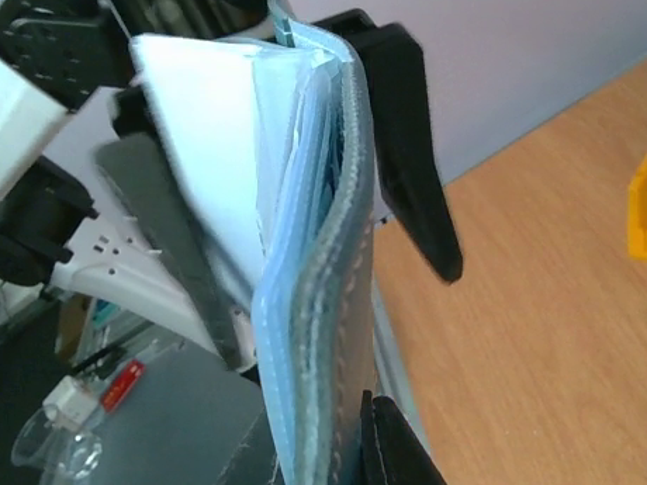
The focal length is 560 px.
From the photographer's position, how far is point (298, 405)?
0.235 ft

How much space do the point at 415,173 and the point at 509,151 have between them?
1.929 ft

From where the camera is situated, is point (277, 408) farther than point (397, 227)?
No

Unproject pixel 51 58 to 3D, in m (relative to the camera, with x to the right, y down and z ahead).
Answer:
(-0.133, -0.090, 0.267)

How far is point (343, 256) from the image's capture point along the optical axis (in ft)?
0.26

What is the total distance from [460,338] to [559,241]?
0.15 metres

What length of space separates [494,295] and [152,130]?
0.48 metres

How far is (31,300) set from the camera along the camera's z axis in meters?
1.35

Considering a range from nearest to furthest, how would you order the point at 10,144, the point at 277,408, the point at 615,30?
the point at 277,408, the point at 10,144, the point at 615,30

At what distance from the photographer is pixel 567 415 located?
1.548 feet

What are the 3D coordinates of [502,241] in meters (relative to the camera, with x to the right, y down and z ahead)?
(0.206, -0.002, 0.634)

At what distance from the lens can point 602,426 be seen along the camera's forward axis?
1.476 ft

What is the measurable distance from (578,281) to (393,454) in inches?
20.99

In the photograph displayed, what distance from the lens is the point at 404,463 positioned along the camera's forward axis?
0.07 m

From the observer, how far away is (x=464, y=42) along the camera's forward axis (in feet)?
2.33

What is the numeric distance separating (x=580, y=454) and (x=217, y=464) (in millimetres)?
419

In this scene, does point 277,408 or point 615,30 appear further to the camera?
point 615,30

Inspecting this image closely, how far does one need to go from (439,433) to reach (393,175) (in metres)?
0.41

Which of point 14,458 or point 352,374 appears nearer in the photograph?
point 352,374

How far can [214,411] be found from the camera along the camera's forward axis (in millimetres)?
740

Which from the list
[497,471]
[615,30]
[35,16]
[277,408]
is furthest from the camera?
[615,30]

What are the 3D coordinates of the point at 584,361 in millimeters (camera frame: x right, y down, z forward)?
(232, 106, 491)

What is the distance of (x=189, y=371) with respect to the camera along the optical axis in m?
0.83
